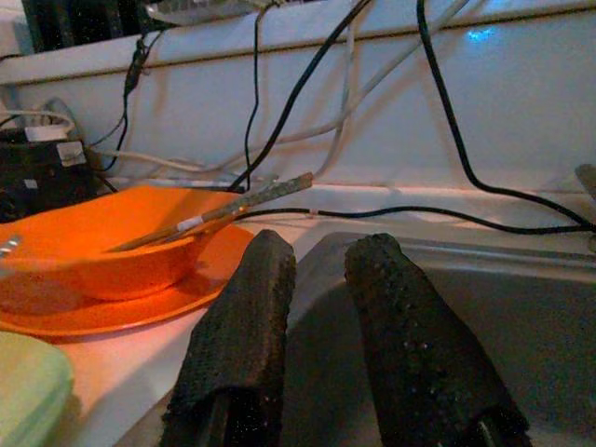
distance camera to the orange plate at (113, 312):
11.1 inches
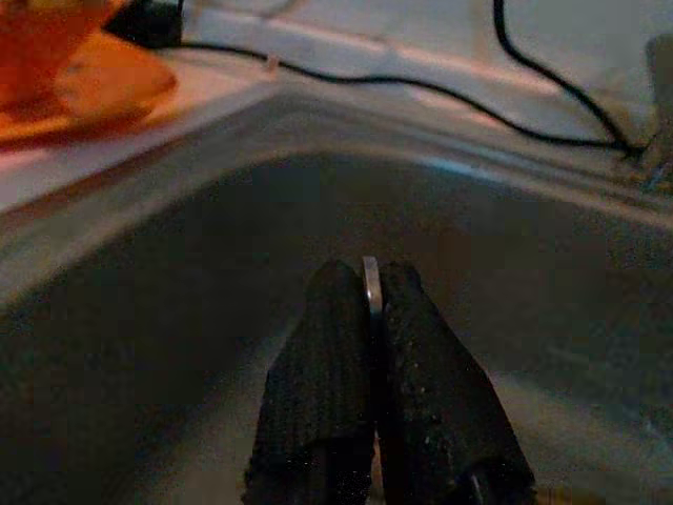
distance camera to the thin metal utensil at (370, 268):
3.5 inches
